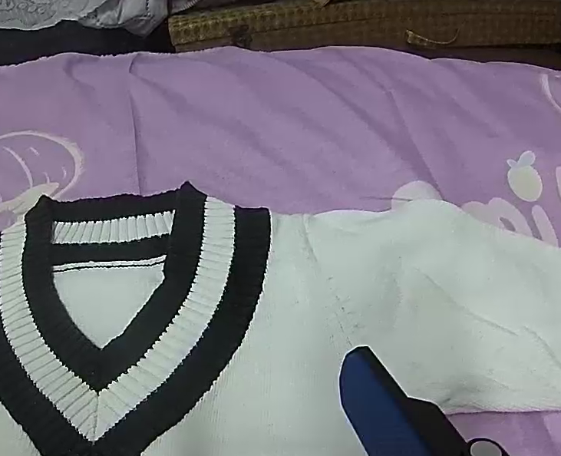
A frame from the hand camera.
Prompt: Seen from the camera, which is farther off, the spot at (55, 345) or the spot at (506, 127)?
Response: Farther: the spot at (506, 127)

Prompt: Compute the norm of the vector from the spot at (224, 84) to the spot at (55, 345). Report lengths in meters.
Response: Approximately 0.265 meters.

Prompt: How far does the spot at (90, 401) lie from the point of view of this shot? Report lengths in meters.
Response: The depth is 0.238 meters.

